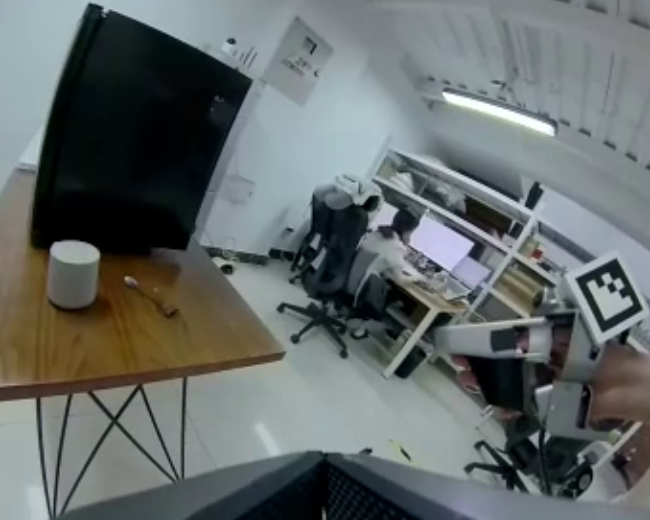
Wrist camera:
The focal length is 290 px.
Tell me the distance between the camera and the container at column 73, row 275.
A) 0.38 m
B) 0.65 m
A) 0.38 m
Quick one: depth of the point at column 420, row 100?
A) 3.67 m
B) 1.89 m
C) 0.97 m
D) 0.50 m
A) 3.67 m
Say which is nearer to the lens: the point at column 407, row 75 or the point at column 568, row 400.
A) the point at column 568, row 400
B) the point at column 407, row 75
A) the point at column 568, row 400
